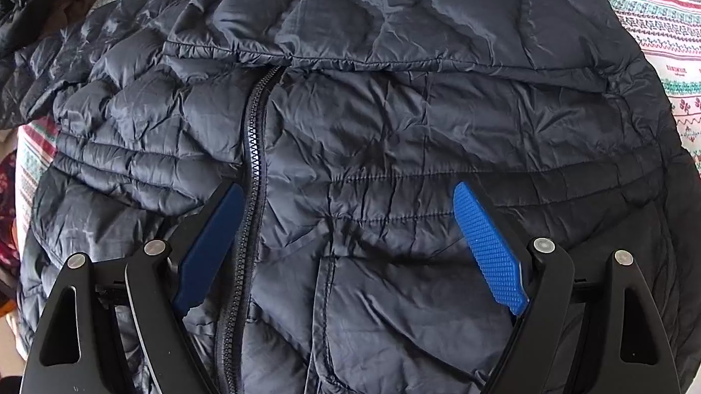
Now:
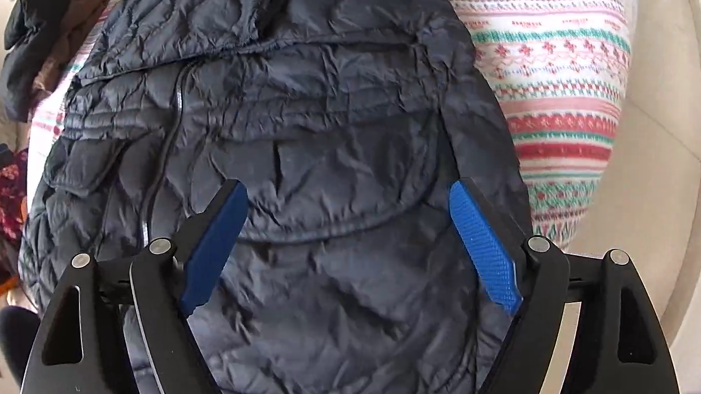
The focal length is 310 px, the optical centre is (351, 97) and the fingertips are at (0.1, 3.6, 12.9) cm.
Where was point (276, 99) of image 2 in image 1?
[457, 176]
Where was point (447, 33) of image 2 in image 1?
[649, 86]
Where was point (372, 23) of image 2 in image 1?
[575, 59]
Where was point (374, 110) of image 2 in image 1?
[596, 199]
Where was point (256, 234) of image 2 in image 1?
out of view
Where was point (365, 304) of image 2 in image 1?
out of view
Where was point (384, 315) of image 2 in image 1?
out of view
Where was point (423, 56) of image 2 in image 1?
[628, 116]
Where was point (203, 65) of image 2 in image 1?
[291, 86]
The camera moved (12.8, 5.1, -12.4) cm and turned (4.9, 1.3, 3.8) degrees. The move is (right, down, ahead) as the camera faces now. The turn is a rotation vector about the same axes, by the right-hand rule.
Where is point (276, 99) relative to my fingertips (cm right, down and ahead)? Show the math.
In image 1: (457, 176)
Lens distortion: small
Corrected for the turn = (457, 176) rotated by (-4.9, -1.3, -3.8) degrees = (458, 197)
Disparity in x = 458 − 276 = 182 px
Pixels from centre = 458 − 351 = 107 px
Depth = (focal length × move right − pixels from centre × move ahead) / disparity = (310 × 12.8 − 107 × (-12.4)) / 182 = (3968 − (-1326.8)) / 182 = 5294.8 / 182 = 29.1 cm
Right of the camera ≈ -7.2 cm
Down from the camera ≈ 0.3 cm
Offset = (right, down, depth) − fingertips = (-7.2, 0.3, 29.1) − (0.1, 3.6, 12.9) = (-7.3, -3.3, 16.2) cm
Between the fingers? no
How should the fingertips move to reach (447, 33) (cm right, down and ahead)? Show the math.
In image 1: (649, 86)
Lens distortion: too large to triangulate
Depth ≈ 28.4 cm
Right of the camera ≈ 9.2 cm
Down from the camera ≈ -6.1 cm
Offset = (right, down, depth) − fingertips = (9.2, -6.1, 28.4) − (0.1, 3.6, 12.9) = (9.1, -9.7, 15.5) cm
Between the fingers? no
